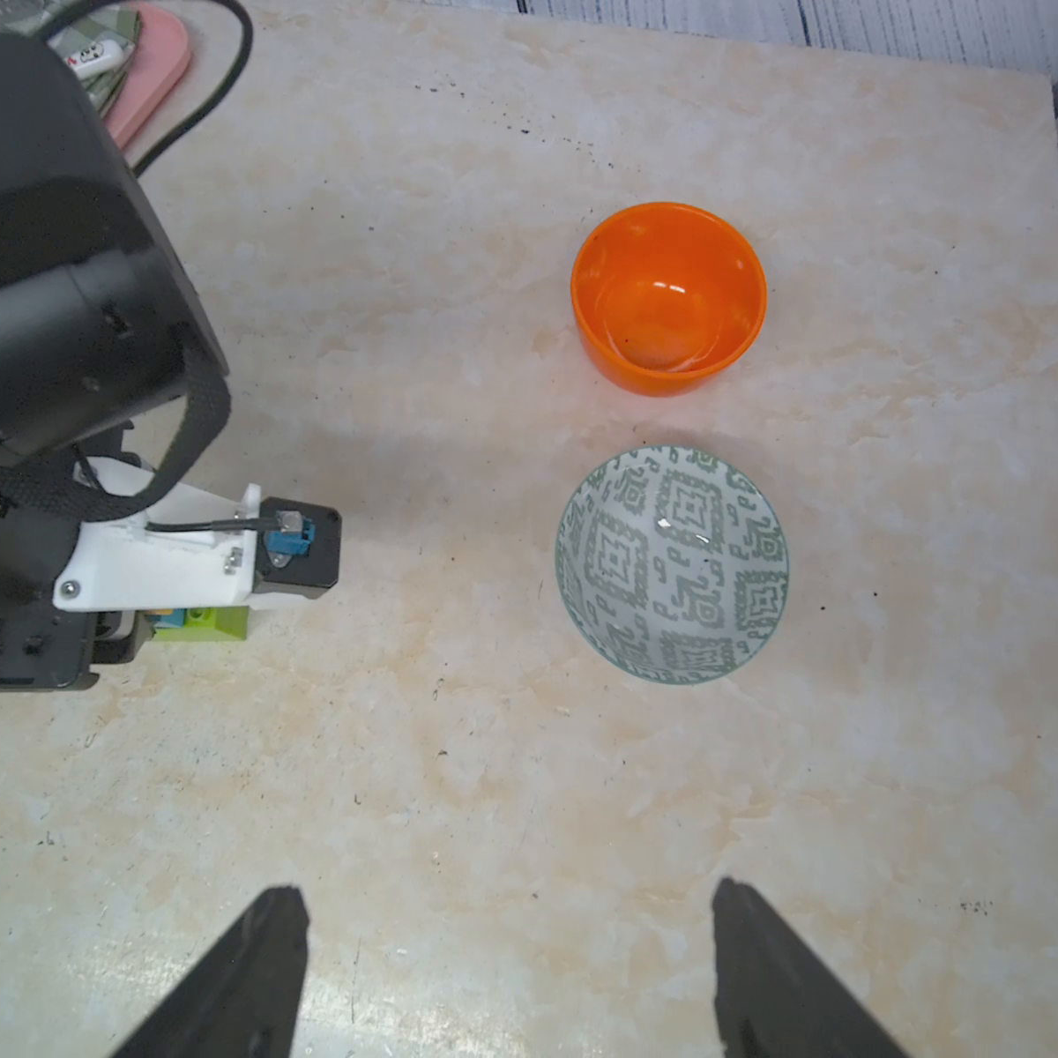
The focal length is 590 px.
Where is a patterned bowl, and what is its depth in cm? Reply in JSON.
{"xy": [673, 545], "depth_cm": 32.9}
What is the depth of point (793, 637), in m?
0.334
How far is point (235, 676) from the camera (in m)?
0.333
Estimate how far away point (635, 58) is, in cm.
43.5
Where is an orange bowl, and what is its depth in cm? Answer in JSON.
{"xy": [666, 277], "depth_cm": 36.1}
